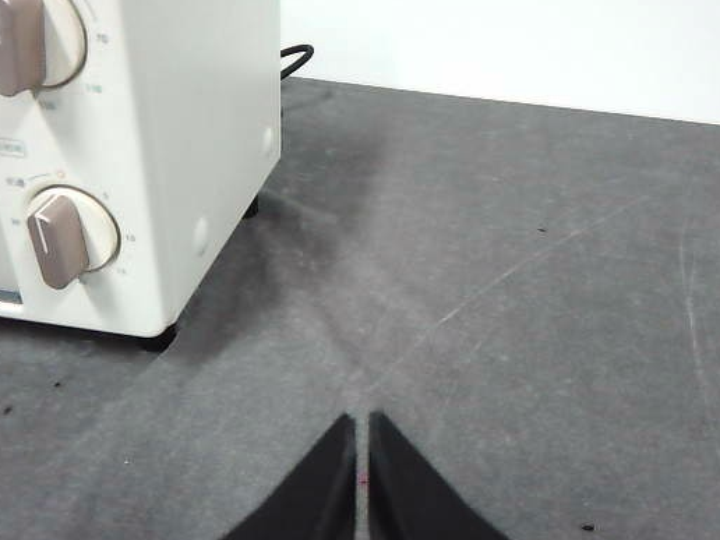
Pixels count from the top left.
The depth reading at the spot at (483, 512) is 242 mm.
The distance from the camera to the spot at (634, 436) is 281 mm.
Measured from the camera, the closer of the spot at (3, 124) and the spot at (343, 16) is the spot at (3, 124).
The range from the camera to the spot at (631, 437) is 280 mm.
